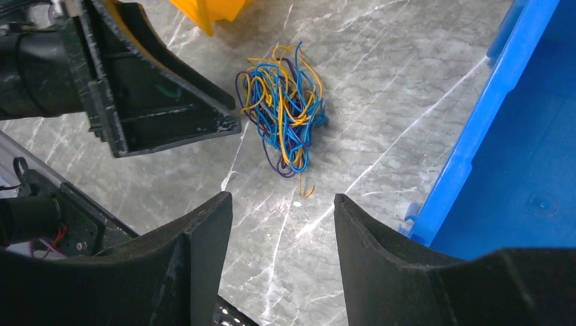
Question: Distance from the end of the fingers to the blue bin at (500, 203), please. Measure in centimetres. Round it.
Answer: I'd put it at 18 cm.

